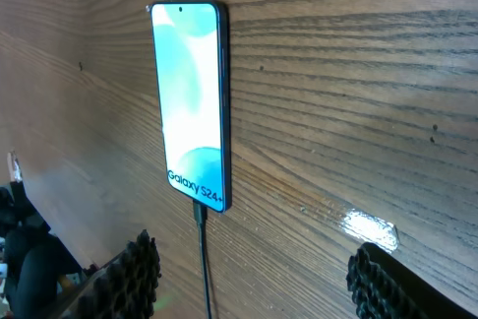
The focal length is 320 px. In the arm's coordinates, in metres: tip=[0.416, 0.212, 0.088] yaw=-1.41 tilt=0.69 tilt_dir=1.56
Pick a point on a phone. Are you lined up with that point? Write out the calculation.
Phone: pixel (191, 37)
Where the gripper would land, going straight down: (380, 162)
Offset right in the image: about -0.136 m
Offset up in the image: about 0.061 m
Image right, in the arm's axes = (cos(yaw), sin(yaw)) = (cos(-1.41), sin(-1.41)) = (0.160, -0.987)
Image up, in the arm's axes = (-sin(yaw), cos(yaw)) = (0.987, 0.160)
Move = offset right * image right + offset up * image up = -0.136 * (0.160, -0.987) + 0.061 * (0.987, 0.160) = (0.038, 0.144) m
Goal = tip + move = (0.416, 0.212) + (0.038, 0.144) = (0.454, 0.356) m
Length of the move = sqrt(0.038^2 + 0.144^2) = 0.149 m
Lined up (within 0.02 m)? 0.149 >= 0.02, so no
